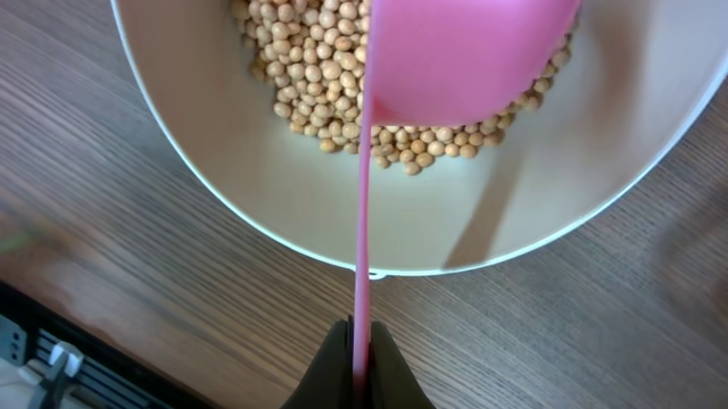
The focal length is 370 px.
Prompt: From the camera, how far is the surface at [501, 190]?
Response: 0.140 metres

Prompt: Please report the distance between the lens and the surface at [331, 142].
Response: 0.172 metres

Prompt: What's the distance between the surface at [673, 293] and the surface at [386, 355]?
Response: 0.232 metres

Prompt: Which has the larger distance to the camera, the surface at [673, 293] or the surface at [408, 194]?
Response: The surface at [673, 293]

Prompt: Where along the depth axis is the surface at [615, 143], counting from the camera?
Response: 0.108 metres

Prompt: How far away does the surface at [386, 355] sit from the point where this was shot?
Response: 0.074 metres

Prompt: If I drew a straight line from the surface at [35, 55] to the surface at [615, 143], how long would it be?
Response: 0.334 metres

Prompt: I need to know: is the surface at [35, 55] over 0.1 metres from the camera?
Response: Yep

